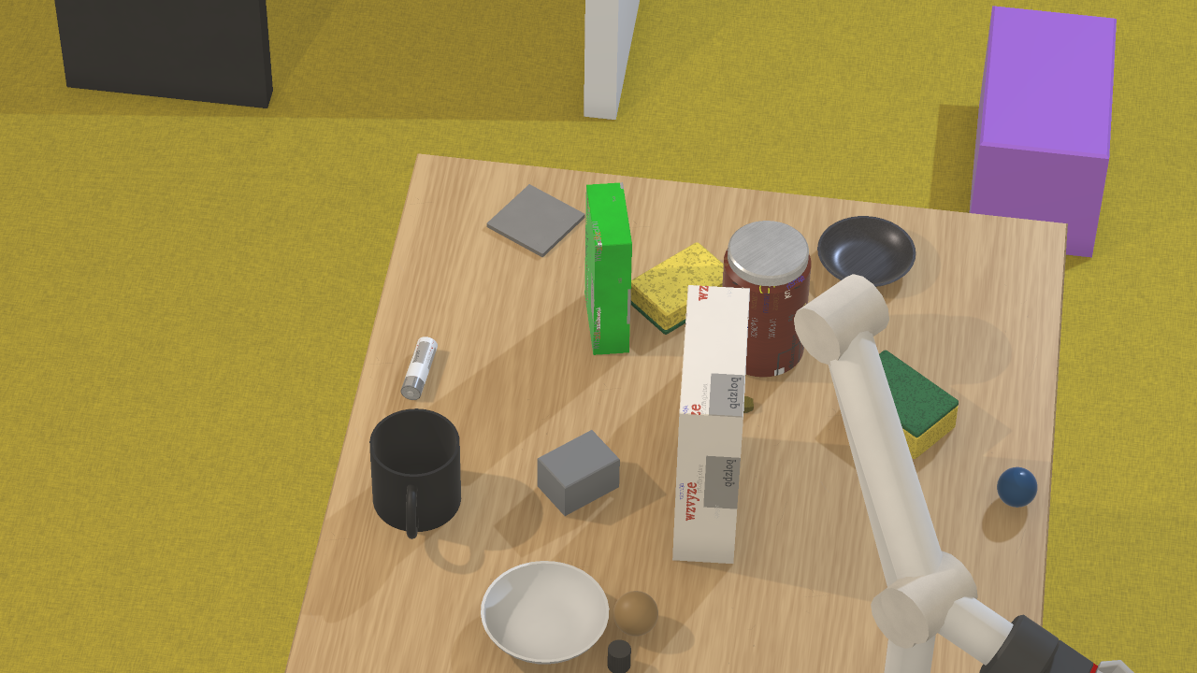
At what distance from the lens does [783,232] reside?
10.905 feet

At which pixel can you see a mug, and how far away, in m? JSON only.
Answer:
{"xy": [415, 470], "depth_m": 3.296}

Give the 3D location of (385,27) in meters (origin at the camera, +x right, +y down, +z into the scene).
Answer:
(-0.326, -0.473, 5.093)

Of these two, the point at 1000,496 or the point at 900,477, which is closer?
the point at 900,477

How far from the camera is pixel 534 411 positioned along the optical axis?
132.13 inches

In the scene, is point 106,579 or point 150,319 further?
point 150,319

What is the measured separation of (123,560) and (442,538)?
1.233 metres

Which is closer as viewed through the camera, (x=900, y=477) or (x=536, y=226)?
(x=900, y=477)

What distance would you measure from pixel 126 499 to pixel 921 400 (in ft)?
4.870

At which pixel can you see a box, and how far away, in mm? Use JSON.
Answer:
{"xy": [608, 268], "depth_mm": 3317}

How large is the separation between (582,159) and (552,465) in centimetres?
169.7

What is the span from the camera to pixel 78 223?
4798 millimetres

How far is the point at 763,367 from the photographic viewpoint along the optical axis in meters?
3.374

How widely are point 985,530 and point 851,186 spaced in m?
1.663

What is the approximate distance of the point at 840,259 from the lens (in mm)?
3502

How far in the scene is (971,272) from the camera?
349.7 centimetres

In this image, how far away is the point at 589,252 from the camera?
11.043 feet

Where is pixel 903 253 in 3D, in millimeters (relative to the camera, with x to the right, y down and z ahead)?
(321, -87, 3500)

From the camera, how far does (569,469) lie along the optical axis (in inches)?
127.80
